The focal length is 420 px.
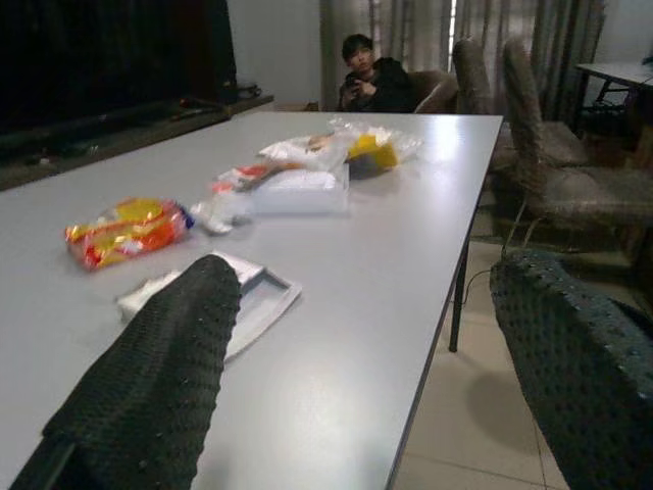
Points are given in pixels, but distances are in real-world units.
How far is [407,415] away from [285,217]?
31.4 centimetres

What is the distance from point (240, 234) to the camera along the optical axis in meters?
0.464

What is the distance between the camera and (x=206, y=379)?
79 millimetres

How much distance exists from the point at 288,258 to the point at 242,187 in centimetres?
15.8

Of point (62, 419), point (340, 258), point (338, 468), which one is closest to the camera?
point (62, 419)

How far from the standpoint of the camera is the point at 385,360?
269 millimetres

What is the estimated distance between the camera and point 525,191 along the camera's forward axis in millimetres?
1260

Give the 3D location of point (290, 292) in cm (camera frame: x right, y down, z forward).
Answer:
(-3.0, 4.0, 34.1)

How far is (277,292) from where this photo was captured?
343 mm

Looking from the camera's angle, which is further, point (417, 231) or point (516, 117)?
point (516, 117)

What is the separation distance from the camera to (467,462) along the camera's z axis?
942 mm

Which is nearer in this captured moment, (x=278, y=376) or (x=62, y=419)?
(x=62, y=419)

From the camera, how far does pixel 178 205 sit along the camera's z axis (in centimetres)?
48.1

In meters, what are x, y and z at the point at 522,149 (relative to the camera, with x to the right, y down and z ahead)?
(0.588, -0.283, 1.231)

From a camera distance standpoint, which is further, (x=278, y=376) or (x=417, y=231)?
(x=417, y=231)

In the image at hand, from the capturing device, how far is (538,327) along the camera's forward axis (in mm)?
80

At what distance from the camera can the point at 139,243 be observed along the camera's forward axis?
42.8cm

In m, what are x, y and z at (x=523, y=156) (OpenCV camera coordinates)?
(0.593, -0.263, 1.235)

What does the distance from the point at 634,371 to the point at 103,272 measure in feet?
1.422

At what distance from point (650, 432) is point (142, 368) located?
0.231 ft

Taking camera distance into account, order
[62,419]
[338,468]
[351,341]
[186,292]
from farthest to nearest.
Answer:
[351,341] → [338,468] → [186,292] → [62,419]

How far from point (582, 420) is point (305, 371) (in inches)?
8.35
